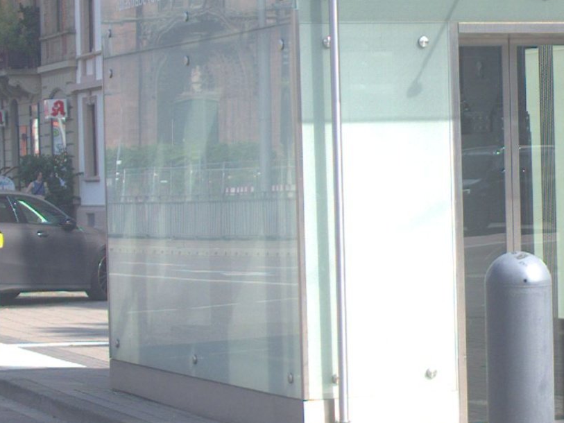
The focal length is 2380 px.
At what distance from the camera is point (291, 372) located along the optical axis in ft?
40.4

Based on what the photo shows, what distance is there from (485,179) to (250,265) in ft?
4.81

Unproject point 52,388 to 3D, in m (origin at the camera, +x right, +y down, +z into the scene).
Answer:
(-1.67, 1.28, 17.32)

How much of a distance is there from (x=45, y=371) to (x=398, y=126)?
7802 mm

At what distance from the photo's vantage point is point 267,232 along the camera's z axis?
1249 cm

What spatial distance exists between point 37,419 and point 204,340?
220 cm

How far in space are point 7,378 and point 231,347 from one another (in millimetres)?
5607

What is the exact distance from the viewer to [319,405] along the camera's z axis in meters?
11.8

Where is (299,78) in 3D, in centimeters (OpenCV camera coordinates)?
(9, -67, 1202)

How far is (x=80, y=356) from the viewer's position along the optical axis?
68.9 ft

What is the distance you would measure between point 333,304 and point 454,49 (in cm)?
144

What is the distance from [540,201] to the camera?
41.6 feet

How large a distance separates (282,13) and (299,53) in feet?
1.07

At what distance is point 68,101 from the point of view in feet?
223

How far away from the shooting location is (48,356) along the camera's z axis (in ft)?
68.8

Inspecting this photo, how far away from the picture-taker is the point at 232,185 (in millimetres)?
13076

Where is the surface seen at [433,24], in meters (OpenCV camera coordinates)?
(0.77, -0.94, 12.04)

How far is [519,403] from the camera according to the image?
10472 millimetres
